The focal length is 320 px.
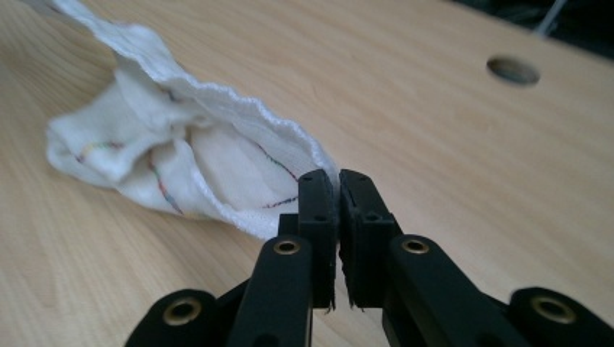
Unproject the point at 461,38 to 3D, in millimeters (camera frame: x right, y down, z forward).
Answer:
(169, -147, 341)

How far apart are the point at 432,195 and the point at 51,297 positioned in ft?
0.77

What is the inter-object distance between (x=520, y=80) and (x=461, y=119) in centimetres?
9.5

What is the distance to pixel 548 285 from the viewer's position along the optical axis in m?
0.18

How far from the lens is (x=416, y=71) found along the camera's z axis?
30.1cm

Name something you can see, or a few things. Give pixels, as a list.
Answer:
- cloth (174, 145)

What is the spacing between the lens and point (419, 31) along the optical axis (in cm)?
34.7

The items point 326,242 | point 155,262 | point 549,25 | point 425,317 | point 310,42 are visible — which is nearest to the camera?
point 425,317

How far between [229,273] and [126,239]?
0.07 m

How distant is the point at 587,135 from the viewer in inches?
10.07

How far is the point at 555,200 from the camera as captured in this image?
0.710ft

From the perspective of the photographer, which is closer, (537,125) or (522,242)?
(522,242)

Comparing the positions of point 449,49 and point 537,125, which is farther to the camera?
point 449,49

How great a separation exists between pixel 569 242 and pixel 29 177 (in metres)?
0.36

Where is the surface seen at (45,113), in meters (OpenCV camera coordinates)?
(-0.210, -0.048, 0.252)

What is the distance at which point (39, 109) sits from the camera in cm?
25.5

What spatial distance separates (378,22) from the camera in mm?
356

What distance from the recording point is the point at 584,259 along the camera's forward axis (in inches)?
7.50
